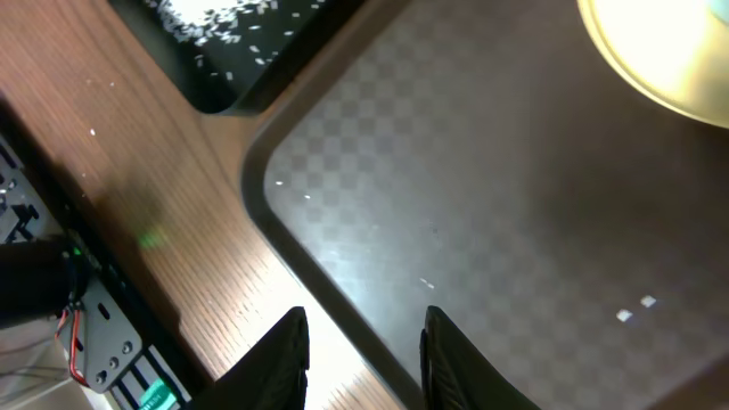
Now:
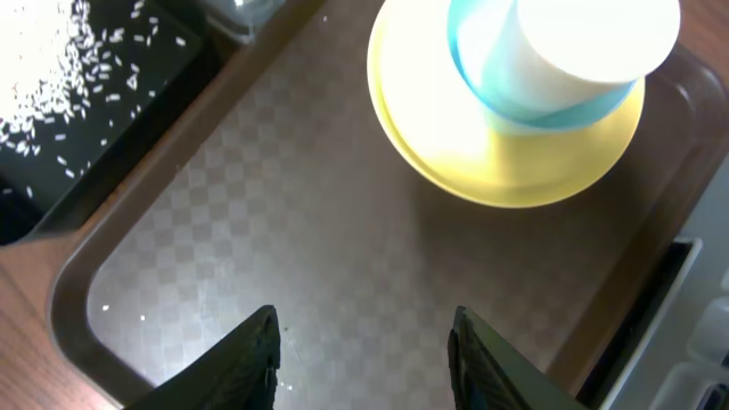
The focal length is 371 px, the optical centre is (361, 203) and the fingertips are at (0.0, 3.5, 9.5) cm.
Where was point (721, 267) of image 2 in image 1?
out of view
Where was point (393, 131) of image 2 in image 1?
[590, 16]
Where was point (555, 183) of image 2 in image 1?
out of view
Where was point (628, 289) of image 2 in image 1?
out of view
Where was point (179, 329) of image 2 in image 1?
[337, 213]
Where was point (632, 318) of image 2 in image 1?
out of view
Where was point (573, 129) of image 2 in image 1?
out of view
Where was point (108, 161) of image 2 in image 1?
[290, 52]
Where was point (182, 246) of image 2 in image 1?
[347, 138]
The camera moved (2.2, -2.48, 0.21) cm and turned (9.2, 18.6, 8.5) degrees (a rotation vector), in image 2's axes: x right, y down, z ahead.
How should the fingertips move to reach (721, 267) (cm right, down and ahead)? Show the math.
Same point in image 1: out of view, so can't triangulate
Depth: about 20.5 cm
Right of the camera: about 20.2 cm
Down from the camera: about 3.6 cm
From the fingertips = (right, down, depth) - fingertips = (20.2, 3.6, 20.5) - (0.0, 3.5, 9.5) = (20.2, 0.1, 11.0) cm
If I closed now, would that point be between the fingertips? no
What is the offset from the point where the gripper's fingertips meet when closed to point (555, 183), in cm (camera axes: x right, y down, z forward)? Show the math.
Same point in image 1: out of view, so can't triangulate
Depth: about 24.1 cm
Right of the camera = (x - centre x) * depth / focal length = (555 - 361) * 24.1 / 371 = 12.6 cm
Down from the camera = (y - centre y) * depth / focal length = (183 - 203) * 24.1 / 371 = -1.3 cm
From the fingertips = (right, down, depth) - fingertips = (12.6, -1.3, 24.1) - (0.0, 3.5, 9.5) = (12.6, -4.8, 14.6) cm
If I closed now, would that point be between the fingertips? no
